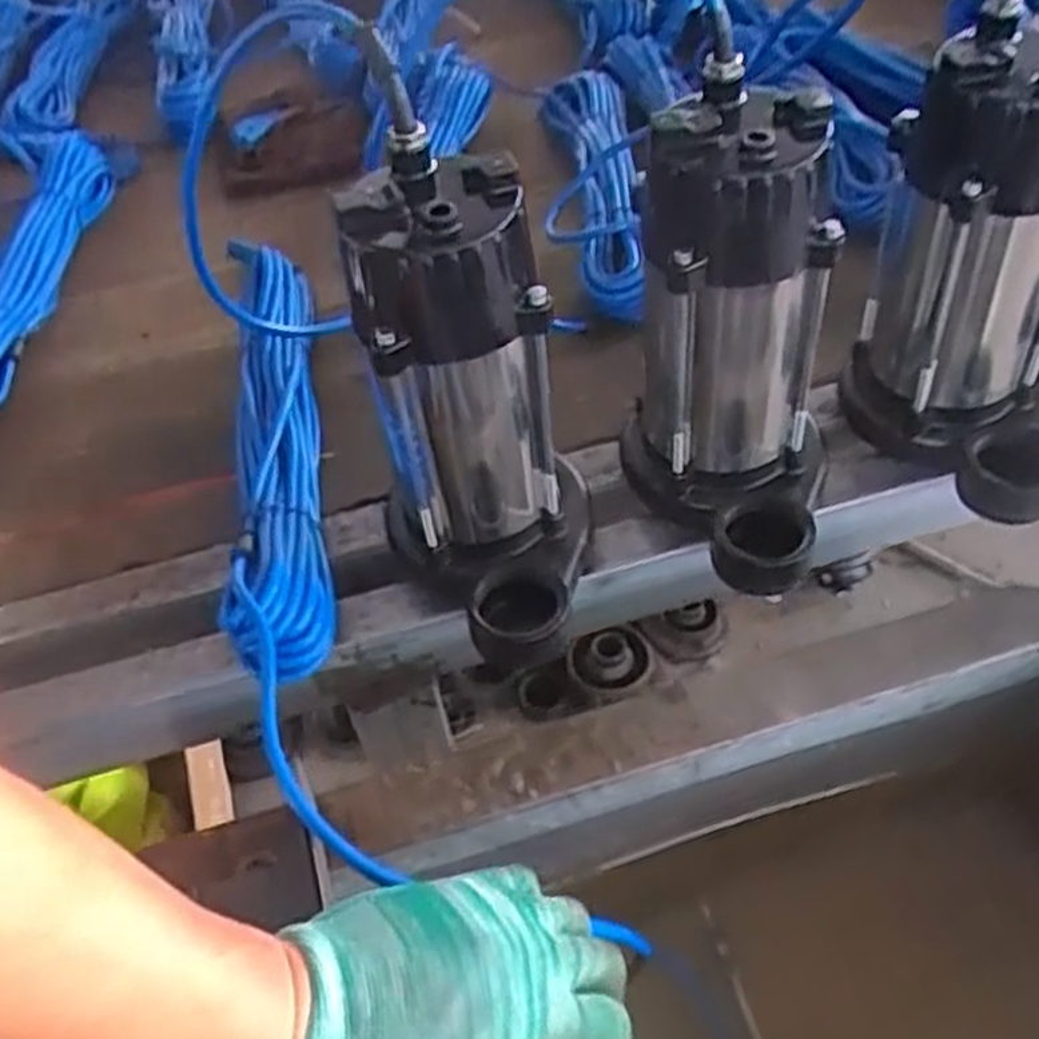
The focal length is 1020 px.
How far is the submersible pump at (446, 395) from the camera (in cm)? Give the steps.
Edge pixels: (418, 122), (510, 671)
Physical size ≈ 28.9 cm
Size in the image = √((510 − 418)² + (671 − 122)²) = 557 px
Distance = focal length × physical size / size in the image = 1020 × 28.9 / 557 = 52.9 cm
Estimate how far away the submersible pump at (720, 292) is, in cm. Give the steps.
Edge pixels: (771, 87), (730, 587)
Physical size ≈ 26.7 cm
Size in the image = √((771 − 730)² + (587 − 87)²) = 502 px
Distance = focal length × physical size / size in the image = 1020 × 26.7 / 502 = 54.3 cm
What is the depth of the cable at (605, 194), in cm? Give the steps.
Edge pixels: (573, 74), (635, 323)
Physical size ≈ 21.4 cm
Size in the image = √((635 − 573)² + (323 − 74)²) = 257 px
Distance = focal length × physical size / size in the image = 1020 × 21.4 / 257 = 84.9 cm
